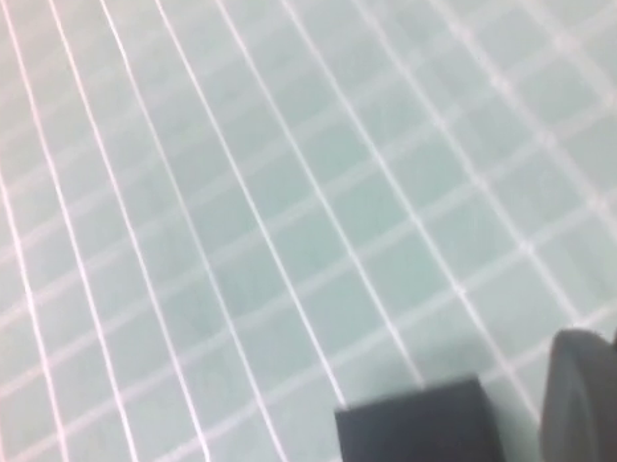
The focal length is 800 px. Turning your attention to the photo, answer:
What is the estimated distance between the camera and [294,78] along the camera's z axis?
1.839ft

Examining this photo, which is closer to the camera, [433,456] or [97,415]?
[433,456]

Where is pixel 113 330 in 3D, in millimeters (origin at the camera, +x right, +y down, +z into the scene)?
(-125, 64, 514)

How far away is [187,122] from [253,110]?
0.052 meters

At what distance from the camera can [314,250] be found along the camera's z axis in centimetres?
49.1

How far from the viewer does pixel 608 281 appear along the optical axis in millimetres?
420

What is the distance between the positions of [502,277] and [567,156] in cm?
8.1

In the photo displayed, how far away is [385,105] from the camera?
0.522m

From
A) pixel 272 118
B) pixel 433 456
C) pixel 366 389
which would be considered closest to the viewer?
pixel 433 456

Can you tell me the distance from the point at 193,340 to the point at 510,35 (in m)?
0.275

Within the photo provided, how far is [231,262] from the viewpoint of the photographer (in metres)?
0.508

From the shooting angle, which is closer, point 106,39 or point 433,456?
point 433,456

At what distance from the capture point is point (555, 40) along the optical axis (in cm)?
49.7

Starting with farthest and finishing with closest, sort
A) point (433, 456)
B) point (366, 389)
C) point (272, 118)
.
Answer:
point (272, 118) > point (366, 389) > point (433, 456)

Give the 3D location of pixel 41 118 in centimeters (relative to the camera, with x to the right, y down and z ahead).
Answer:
(-20.9, -8.8, 63.5)

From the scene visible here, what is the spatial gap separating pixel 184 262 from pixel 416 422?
0.210m

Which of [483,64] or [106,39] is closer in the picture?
[483,64]

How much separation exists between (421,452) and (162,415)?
17.6 centimetres

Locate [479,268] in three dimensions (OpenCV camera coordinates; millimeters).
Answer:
(96, 21, 448)

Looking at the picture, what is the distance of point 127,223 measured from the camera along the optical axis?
1.816 ft

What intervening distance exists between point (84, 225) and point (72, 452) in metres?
0.161

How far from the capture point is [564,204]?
447mm

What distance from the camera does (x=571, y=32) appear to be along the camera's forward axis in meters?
0.496
